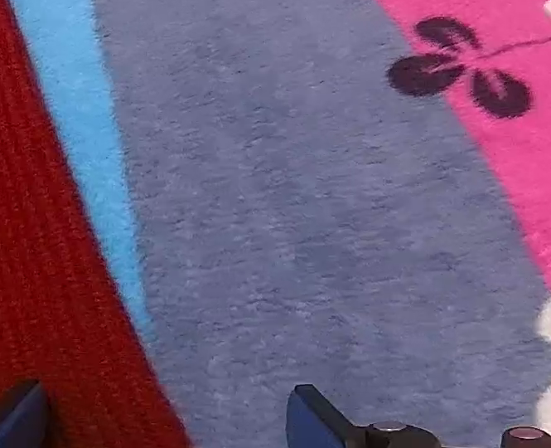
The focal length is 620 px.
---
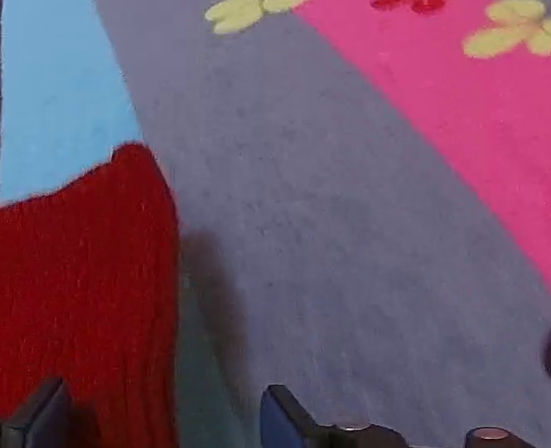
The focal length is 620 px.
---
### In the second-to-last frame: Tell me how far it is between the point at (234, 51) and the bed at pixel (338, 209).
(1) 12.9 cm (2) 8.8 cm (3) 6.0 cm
2

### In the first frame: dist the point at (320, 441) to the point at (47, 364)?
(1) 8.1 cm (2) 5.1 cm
1

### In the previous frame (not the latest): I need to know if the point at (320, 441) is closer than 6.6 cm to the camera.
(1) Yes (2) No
2

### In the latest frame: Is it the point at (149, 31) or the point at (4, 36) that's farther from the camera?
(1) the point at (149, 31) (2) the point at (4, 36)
2

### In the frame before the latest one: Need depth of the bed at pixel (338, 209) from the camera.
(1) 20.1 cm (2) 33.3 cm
1

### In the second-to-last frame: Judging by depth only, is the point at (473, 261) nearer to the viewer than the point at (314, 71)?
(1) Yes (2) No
1

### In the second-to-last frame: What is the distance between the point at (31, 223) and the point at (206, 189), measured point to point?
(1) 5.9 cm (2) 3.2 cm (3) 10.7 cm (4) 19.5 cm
1

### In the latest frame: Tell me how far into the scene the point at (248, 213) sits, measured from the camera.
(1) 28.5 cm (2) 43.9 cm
1

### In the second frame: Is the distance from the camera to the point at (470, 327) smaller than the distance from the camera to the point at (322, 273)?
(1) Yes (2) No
1

